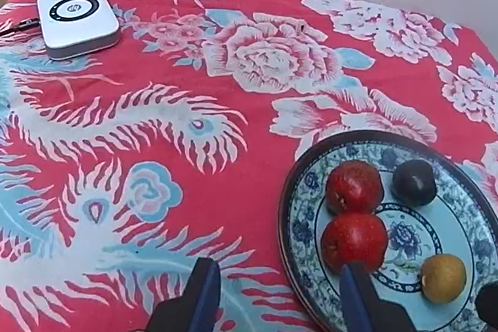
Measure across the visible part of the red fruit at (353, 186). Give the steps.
Actual size ≈ 2.9 cm
Endpoints: (325, 187), (382, 185)
Size in the image = √((382 − 325)² + (187 − 185)²) = 57 px
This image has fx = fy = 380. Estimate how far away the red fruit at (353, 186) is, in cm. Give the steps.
Distance = focal length × actual size ÷ size in the image = 380 × 2.9 ÷ 57 = 19.3 cm
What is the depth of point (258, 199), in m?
0.201
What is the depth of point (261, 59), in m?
0.274
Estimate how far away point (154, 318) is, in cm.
8.7
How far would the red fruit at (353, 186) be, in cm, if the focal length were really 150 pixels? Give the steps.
Distance = focal length × actual size ÷ size in the image = 150 × 2.9 ÷ 57 = 7.6 cm
